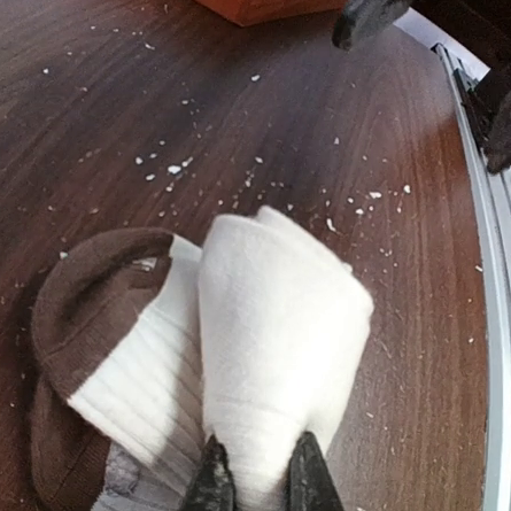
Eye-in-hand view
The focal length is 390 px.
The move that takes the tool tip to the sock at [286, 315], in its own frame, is 0.006 metres to the right, 0.035 metres up and 0.014 metres forward.
